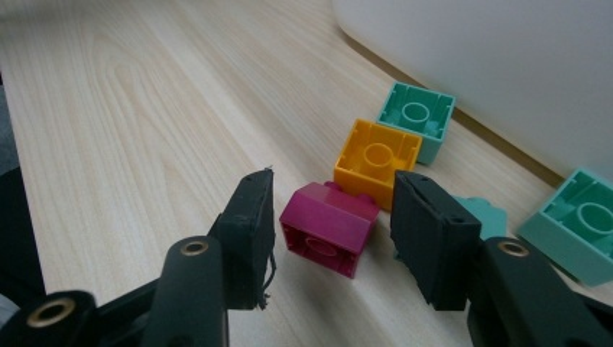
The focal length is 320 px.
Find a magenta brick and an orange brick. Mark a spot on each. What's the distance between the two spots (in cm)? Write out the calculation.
Magenta brick: at (328, 226), depth ≈ 11.2 cm
Orange brick: at (376, 153), depth ≈ 14.3 cm
Offset in the image plane ≈ 3.7 cm
Depth offset = 14.3 - 11.2 = 3.1 cm
Total distance = √(offset in the image plane² + depth offset²) = √(3.7² + 3.1²) = 4.8 cm
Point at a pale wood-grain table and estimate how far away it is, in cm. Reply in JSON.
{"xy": [146, 109], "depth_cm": 19.5}
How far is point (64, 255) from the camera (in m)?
0.143
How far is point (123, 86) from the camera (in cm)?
20.8
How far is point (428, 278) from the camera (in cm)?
7.6
